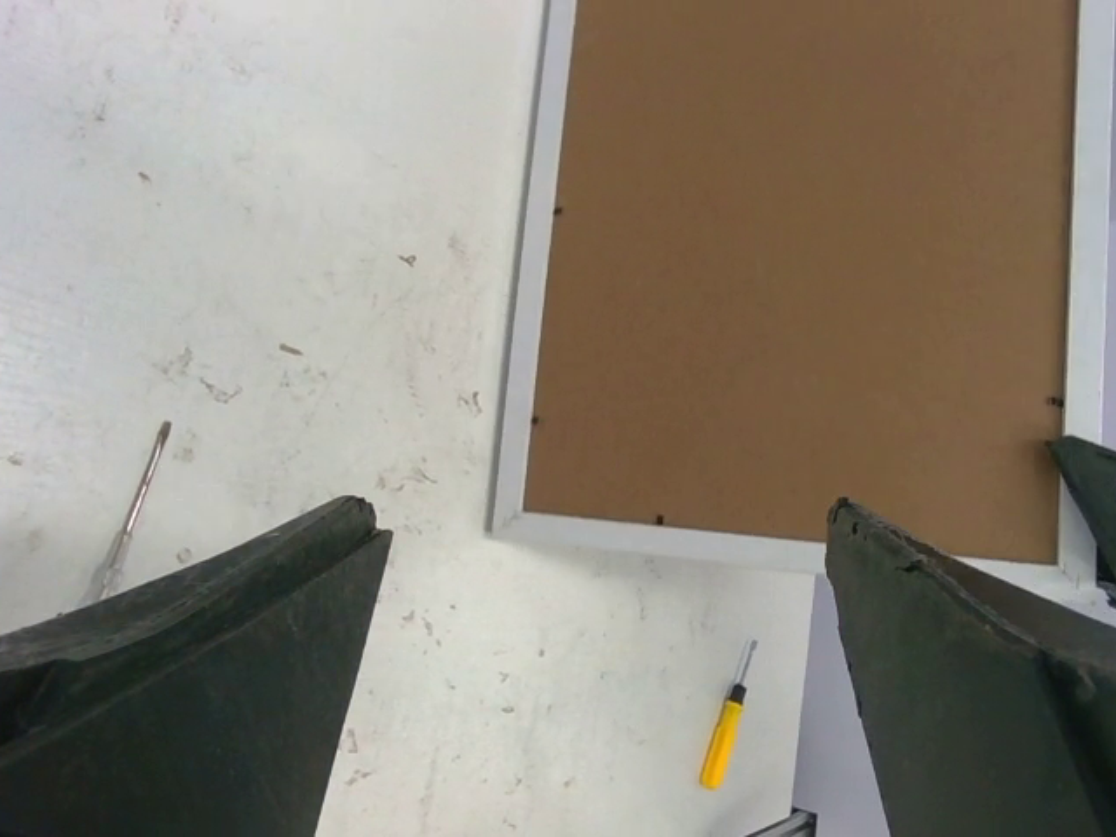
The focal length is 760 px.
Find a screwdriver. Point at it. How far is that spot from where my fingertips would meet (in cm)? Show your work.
Where the fingertips would meet: pixel (599, 513), depth: about 14.9 cm
Screwdriver: pixel (724, 736), depth: about 72.6 cm
Forward = object depth - fingertip depth = 72.6 - 14.9 = 57.7 cm
Right of the fingertips: about 10.1 cm
Down from the fingertips: about 28.1 cm
Total distance = sqrt(forward^2 + right^2 + down^2) = sqrt(57.7^2 + 10.1^2 + 28.1^2) = 65.0 cm
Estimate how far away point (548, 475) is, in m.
0.48
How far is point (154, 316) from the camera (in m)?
0.33
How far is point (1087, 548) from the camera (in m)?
0.39
